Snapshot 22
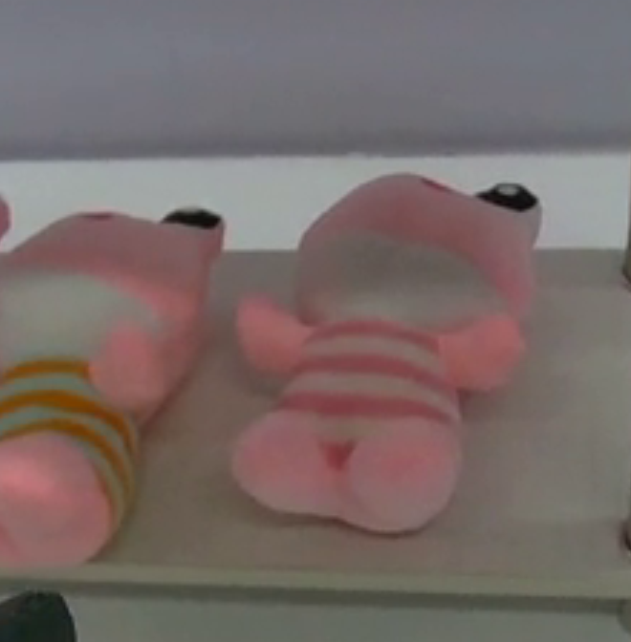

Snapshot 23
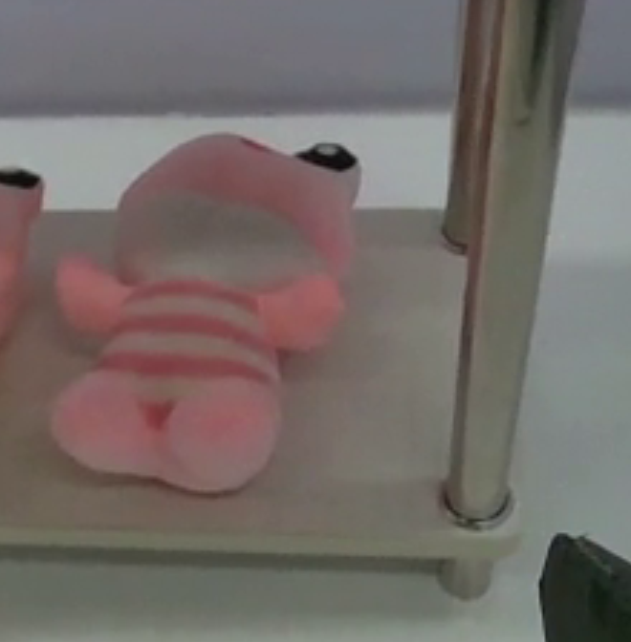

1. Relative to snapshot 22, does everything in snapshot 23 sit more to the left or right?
left
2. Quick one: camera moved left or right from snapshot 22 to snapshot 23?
right
